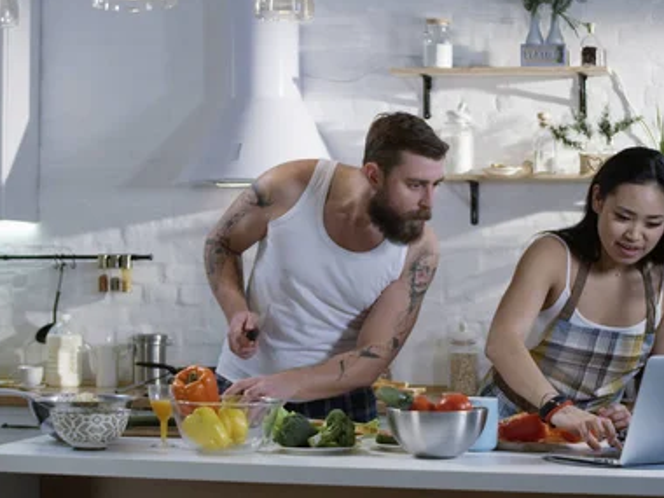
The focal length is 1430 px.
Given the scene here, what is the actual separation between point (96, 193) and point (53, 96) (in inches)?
18.0

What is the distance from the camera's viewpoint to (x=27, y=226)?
241 inches

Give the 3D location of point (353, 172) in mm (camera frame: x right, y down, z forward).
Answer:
(61, -215, 3977)

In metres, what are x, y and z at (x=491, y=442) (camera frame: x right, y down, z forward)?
(0.33, 0.40, 2.97)

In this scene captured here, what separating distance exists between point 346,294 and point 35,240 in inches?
100

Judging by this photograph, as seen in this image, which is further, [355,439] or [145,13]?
[145,13]

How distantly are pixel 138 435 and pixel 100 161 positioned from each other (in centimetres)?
297

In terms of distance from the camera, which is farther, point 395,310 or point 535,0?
point 535,0

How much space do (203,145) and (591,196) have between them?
242 cm

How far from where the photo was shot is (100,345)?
6.00 m

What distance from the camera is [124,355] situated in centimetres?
590

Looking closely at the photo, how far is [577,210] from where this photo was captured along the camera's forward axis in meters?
5.57

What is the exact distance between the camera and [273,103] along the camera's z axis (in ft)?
18.5

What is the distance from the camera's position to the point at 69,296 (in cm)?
608

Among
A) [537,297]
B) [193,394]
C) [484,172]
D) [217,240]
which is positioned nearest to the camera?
[193,394]

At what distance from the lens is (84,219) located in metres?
6.06

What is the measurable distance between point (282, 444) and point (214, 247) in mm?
1347

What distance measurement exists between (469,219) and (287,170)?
5.65 ft

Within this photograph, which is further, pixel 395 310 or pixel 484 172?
pixel 484 172

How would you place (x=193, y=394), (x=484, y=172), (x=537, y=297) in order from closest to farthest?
(x=193, y=394), (x=537, y=297), (x=484, y=172)

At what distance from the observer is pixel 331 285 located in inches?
155

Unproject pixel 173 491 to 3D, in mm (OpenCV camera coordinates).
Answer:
(-330, 507, 2984)

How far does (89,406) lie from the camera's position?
2.95 metres
